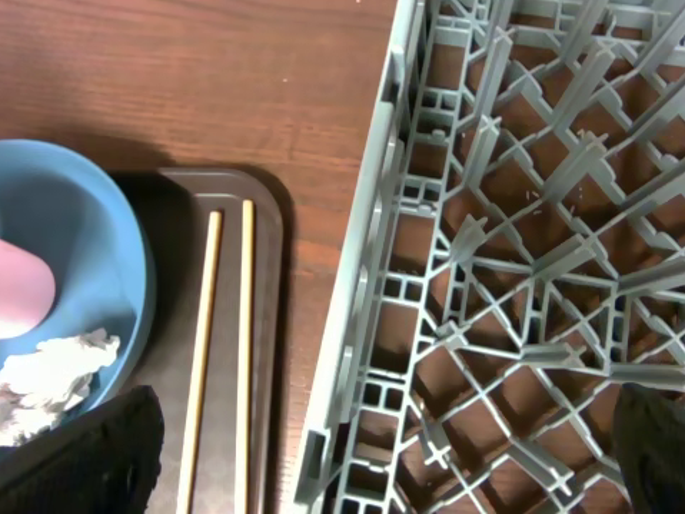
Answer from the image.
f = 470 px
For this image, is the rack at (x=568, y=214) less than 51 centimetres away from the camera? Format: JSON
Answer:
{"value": true}
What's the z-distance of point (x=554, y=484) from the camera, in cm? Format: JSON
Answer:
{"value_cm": 18.9}
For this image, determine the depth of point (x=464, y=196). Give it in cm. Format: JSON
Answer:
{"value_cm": 31.0}
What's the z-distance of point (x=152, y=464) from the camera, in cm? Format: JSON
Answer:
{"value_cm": 9.6}
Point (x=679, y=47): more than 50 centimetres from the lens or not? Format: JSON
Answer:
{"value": false}
